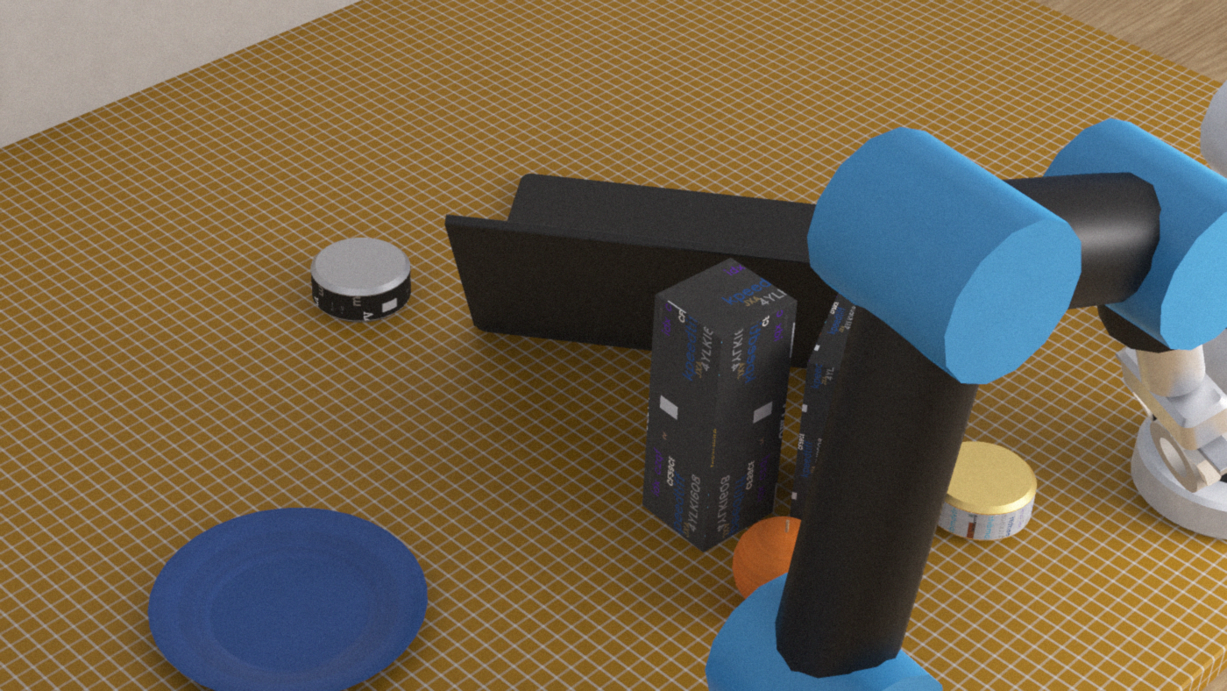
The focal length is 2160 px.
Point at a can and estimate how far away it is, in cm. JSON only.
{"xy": [988, 494], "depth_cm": 163.9}
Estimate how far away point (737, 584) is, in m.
1.562
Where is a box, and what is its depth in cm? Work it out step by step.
Position in the image: (717, 402)
Edges: (699, 548), (730, 257)
Apparent span = √((730 − 699)² + (548 − 257)²) = 293 px
Physical span ≈ 22.3 cm
Depth = focal length × physical span ÷ apparent span = 2160 × 22.3 ÷ 293 = 164.4 cm
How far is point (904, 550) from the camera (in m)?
1.271
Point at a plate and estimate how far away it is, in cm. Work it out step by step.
Position in the image: (287, 602)
Edges: (149, 599), (427, 599)
Apparent span = 427 − 149 = 278 px
Physical span ≈ 19.8 cm
Depth = focal length × physical span ÷ apparent span = 2160 × 19.8 ÷ 278 = 153.8 cm
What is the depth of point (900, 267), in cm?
116.3
